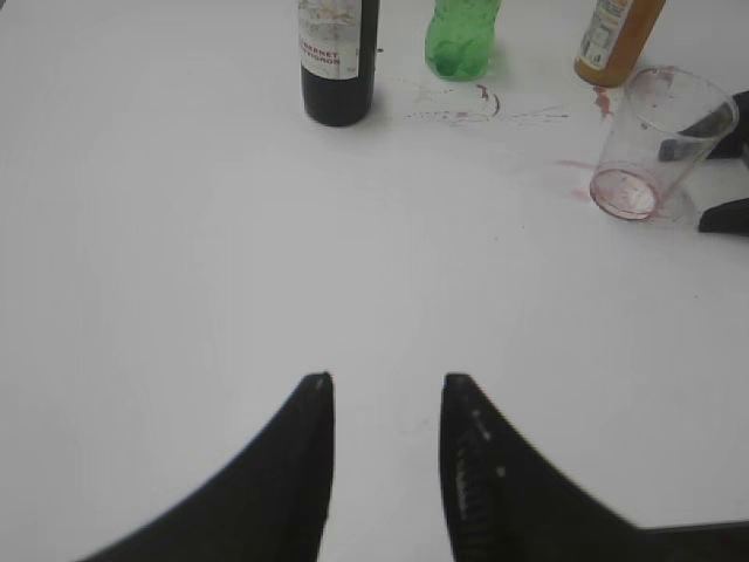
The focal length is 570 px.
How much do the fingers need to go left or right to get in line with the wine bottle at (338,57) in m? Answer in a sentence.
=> In the left-right direction, the wine bottle at (338,57) is displaced from the claw by 0.034 m left.
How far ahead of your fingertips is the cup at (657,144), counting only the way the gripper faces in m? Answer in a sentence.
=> Moving straight along its axis, the tool tip reaches the level of the cup at (657,144) after 0.304 m.
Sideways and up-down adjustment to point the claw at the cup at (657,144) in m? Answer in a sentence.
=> The sideways and vertical offset from the gripper's axis to the cup at (657,144) is 0.189 m right and 0.010 m up.
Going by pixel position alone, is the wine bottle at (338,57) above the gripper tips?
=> Yes.
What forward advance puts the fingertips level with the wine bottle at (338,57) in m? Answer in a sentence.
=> Looking down the gripper's axis, the fingertips are behind the wine bottle at (338,57) by 0.367 m.
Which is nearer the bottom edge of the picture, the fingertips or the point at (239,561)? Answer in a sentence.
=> The point at (239,561) is closer to the bottom edge than the fingertips.
